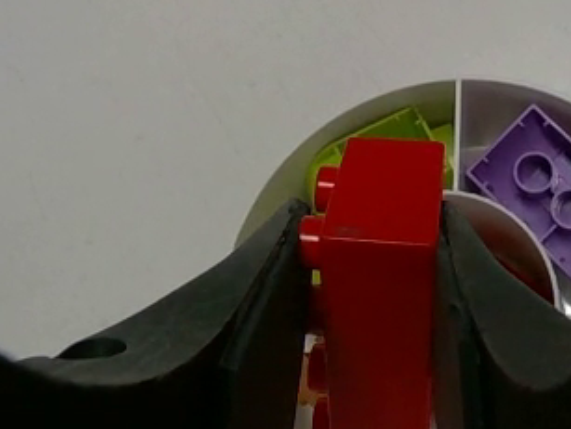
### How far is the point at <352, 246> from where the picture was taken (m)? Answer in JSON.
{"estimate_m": 0.118}

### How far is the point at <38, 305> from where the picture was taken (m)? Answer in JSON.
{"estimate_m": 0.376}

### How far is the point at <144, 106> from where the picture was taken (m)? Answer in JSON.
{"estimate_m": 0.380}

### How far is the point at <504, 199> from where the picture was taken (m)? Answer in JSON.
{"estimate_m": 0.219}

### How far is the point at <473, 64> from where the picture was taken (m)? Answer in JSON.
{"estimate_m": 0.321}

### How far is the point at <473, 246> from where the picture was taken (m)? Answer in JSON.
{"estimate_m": 0.114}

